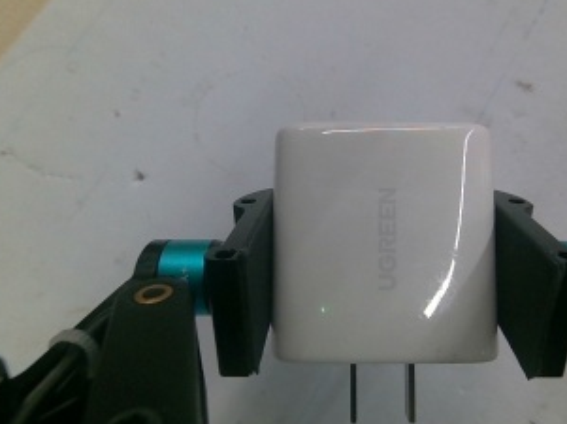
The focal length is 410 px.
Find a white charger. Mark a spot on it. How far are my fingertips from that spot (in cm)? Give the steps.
Where the fingertips would meet: pixel (376, 243), depth ~ 11.4 cm
White charger: pixel (387, 274), depth ~ 9.2 cm
Forward = object depth - fingertip depth = 9.2 - 11.4 = -2.2 cm
Right of the fingertips ~ 0.1 cm
Down from the fingertips ~ 0.5 cm
Total distance = sqrt(forward**2 + right**2 + down**2) = sqrt((-2.2)**2 + 0.1**2 + 0.5**2) = 2.3 cm
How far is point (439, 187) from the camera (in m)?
0.093
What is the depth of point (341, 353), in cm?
9.1
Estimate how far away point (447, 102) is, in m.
0.180
